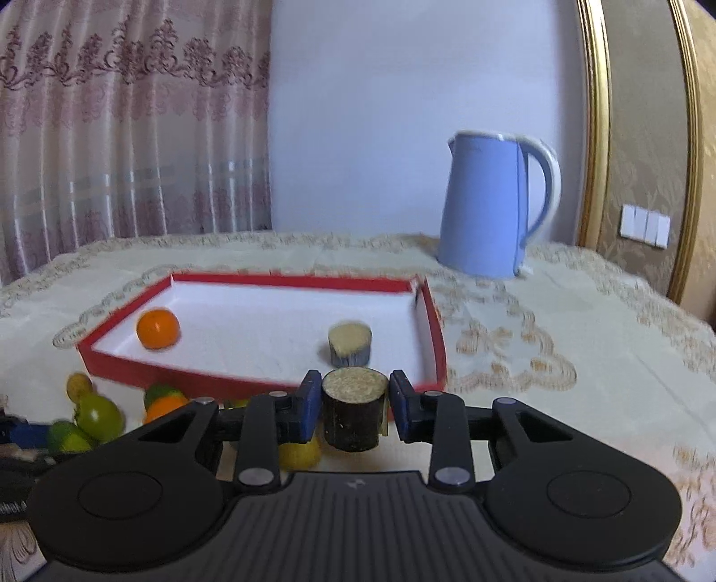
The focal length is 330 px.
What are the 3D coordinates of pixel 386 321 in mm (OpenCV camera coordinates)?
(34, 25, 354)

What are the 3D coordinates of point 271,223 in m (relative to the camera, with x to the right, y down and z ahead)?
(-0.378, -0.336, 1.459)

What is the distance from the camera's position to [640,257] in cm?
70.7

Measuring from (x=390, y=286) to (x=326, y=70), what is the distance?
3.732 ft

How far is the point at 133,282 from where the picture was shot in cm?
45.1

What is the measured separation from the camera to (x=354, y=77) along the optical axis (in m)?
1.060

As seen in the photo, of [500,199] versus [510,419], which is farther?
[500,199]

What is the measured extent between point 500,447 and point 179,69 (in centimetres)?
130.3

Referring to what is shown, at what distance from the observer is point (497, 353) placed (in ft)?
0.994

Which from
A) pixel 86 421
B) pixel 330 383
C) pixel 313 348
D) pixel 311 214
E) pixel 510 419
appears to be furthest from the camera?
pixel 311 214

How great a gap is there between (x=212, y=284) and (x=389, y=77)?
1.033m

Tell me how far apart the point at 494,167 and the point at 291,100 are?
1082 millimetres

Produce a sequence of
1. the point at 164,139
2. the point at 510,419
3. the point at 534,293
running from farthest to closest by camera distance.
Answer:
the point at 164,139 > the point at 534,293 > the point at 510,419

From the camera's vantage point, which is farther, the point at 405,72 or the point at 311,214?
the point at 311,214

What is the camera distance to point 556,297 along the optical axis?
0.432 m

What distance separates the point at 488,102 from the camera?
89.1 centimetres

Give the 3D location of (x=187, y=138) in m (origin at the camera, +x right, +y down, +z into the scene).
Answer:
(-0.602, -0.575, 0.998)

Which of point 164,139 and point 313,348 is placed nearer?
point 313,348

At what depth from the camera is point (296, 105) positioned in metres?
1.201

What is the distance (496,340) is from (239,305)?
0.951 feet

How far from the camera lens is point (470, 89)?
901mm

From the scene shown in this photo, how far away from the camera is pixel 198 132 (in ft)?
3.414

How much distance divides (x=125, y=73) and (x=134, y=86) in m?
0.068
